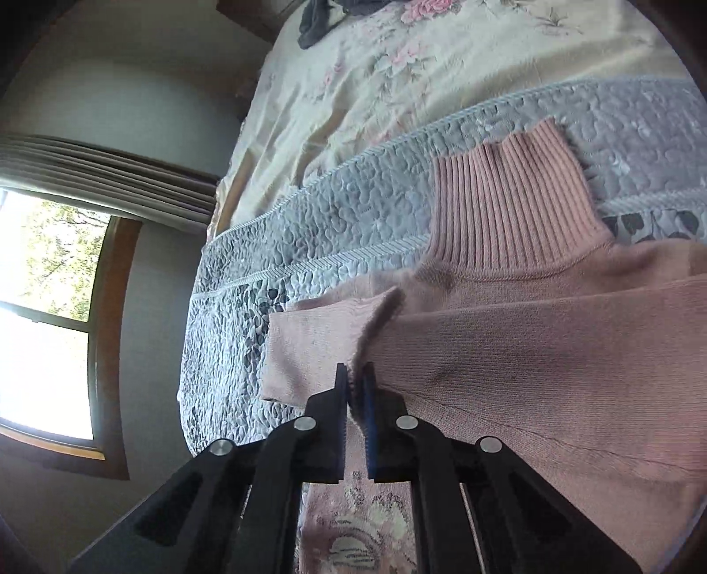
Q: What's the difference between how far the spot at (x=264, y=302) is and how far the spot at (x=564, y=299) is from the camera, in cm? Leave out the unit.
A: 30.4
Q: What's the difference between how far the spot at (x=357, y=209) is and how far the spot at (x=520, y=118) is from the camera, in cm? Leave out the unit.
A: 16.7
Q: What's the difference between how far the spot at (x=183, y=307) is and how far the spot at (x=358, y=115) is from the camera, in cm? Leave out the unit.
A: 82.2
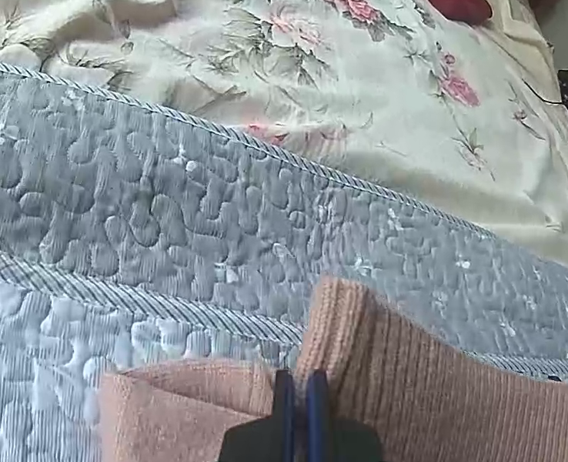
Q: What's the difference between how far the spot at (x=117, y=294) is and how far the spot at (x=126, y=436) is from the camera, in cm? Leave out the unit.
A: 6.1
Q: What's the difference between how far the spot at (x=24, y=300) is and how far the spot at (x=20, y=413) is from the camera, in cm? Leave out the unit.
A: 3.4
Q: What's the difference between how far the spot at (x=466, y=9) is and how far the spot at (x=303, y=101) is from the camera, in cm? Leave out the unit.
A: 52.9
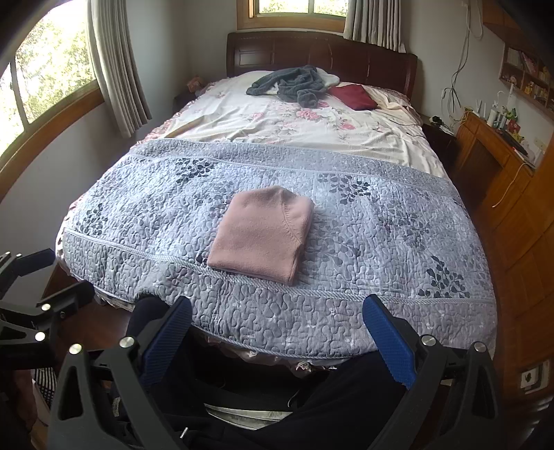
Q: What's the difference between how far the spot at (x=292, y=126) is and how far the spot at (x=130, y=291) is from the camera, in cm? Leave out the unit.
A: 56.6
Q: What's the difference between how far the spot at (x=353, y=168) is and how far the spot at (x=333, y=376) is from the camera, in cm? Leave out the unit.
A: 40.7
